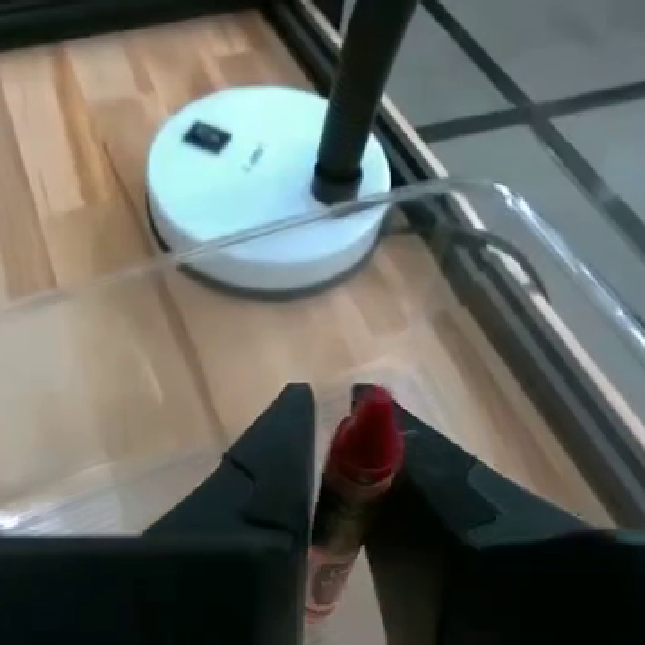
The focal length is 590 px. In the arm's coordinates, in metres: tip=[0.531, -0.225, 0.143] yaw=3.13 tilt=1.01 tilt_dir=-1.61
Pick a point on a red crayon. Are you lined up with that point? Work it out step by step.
Red crayon: pixel (364, 459)
Spot straight below the gripper: (295, 585)
Gap right in the image ≈ -0.001 m
Gap up in the image ≈ -0.018 m (measured parallel to the ground, though from here the point appears above the landing spot)
Image right, in the arm's axes = (cos(yaw), sin(yaw)) = (cos(3.13), sin(3.13)) = (-1.000, 0.012)
Image up, in the arm's axes = (-sin(yaw), cos(yaw)) = (-0.012, -1.000)
Move = gap right × image right + gap up × image up = -0.001 × (-1.000, 0.012) + (-0.018) × (-0.012, -1.000) = (0.001, 0.018) m
Goal = tip + move = (0.531, -0.225) + (0.001, 0.018) = (0.532, -0.207) m
Length of the move = √(0.001² + 0.018²) = 0.018 m
Lined up (within 0.02 m)? 0.018 < 0.02, so yes
